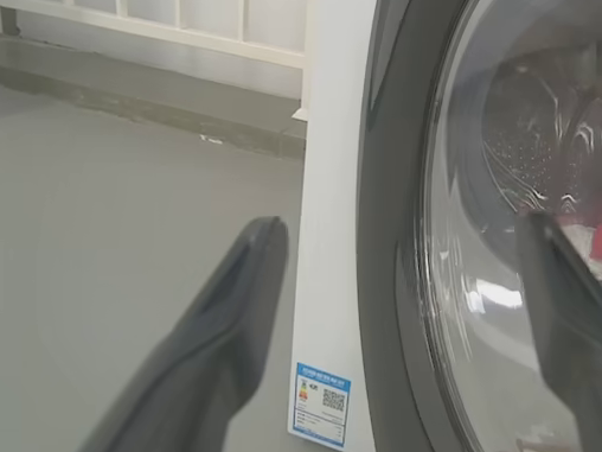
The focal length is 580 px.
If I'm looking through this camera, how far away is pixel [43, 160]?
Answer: approx. 136.8 centimetres
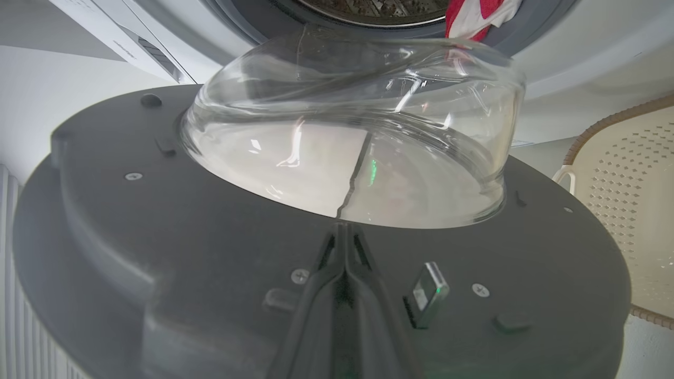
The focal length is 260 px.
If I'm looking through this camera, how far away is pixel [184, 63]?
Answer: approx. 37.1 centimetres
